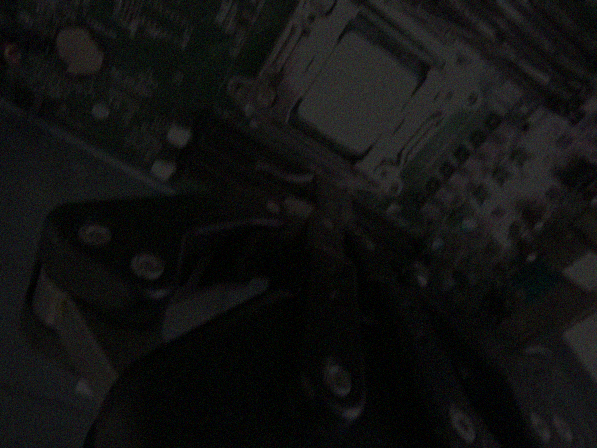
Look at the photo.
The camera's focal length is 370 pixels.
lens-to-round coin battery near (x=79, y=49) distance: 16.0 centimetres
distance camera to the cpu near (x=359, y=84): 16.1 centimetres
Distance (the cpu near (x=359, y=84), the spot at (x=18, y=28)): 14.9 centimetres
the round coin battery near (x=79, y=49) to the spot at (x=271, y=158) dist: 9.7 centimetres
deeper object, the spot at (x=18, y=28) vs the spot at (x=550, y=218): the spot at (x=550, y=218)
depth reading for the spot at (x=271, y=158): 18.9 centimetres
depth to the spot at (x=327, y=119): 17.1 centimetres
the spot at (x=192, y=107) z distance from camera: 17.9 centimetres
